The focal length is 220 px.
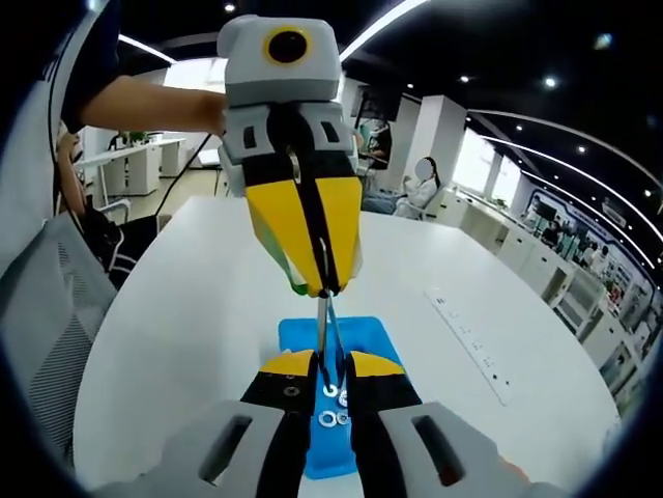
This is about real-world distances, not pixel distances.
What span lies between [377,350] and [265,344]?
0.137 m

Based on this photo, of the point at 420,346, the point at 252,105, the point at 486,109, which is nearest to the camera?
the point at 252,105

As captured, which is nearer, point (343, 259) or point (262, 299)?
point (343, 259)

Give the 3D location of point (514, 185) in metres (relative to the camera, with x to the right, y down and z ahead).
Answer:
(4.745, -1.797, 4.080)

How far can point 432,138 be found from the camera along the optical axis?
3.327m

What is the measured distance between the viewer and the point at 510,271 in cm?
69.1

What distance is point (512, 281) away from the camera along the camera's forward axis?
0.604 meters

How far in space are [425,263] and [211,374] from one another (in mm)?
533

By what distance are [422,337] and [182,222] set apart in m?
0.569

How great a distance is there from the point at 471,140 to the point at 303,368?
5696 mm

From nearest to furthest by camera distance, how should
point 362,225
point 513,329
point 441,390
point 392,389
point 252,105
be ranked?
point 392,389, point 252,105, point 441,390, point 513,329, point 362,225

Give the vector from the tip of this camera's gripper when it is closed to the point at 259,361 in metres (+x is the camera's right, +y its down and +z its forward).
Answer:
(-0.090, 0.064, 0.098)

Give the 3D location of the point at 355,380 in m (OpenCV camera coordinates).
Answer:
(0.009, 0.053, 0.080)

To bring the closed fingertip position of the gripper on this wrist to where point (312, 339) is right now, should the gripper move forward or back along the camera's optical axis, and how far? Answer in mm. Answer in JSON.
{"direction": "forward", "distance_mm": 118}

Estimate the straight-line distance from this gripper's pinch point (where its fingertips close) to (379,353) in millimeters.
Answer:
134

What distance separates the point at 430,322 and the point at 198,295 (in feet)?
1.260

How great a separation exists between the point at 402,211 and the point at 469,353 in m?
1.909

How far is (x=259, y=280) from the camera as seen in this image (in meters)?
0.346

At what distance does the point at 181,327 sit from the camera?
0.224 m

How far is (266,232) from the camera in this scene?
0.279 feet

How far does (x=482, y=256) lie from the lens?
733 mm

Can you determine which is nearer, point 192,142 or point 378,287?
point 378,287

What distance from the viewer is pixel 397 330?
31.7 cm

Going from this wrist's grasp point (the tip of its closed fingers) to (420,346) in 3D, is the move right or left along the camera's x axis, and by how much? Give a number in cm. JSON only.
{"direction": "right", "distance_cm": 12.8}

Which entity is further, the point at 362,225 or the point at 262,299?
the point at 362,225

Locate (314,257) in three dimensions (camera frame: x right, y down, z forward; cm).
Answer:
(-0.7, 0.1, 7.9)

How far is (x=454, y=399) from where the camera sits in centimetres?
21.3
